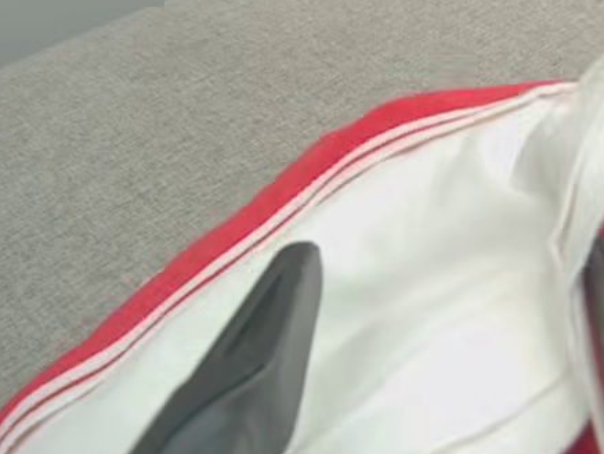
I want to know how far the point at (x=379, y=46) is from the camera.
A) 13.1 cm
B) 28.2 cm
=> B)
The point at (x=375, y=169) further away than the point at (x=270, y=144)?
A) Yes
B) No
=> B)
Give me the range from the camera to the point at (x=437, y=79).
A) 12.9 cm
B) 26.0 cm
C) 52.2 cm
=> B)
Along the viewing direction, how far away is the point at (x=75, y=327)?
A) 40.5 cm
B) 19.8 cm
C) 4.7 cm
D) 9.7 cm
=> B)
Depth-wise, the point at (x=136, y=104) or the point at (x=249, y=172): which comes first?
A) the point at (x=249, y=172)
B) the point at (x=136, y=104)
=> A)
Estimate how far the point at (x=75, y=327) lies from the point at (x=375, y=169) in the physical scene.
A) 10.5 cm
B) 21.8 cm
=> A)
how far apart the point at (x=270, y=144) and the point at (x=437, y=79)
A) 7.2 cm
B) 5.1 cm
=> A)
